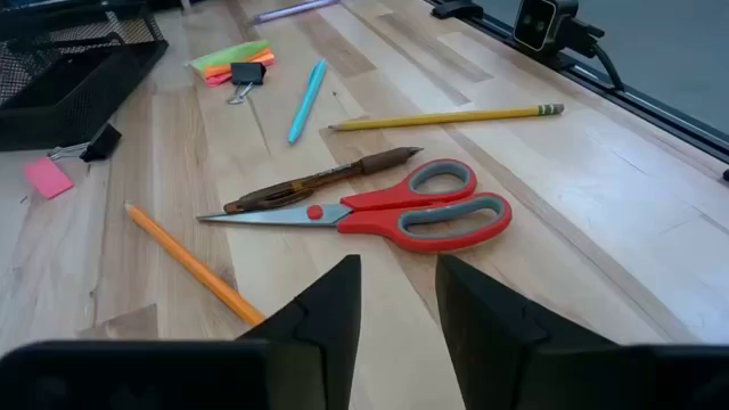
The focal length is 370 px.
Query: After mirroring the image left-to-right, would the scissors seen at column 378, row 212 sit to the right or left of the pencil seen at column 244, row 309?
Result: left
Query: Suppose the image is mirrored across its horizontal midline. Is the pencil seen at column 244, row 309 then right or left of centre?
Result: left
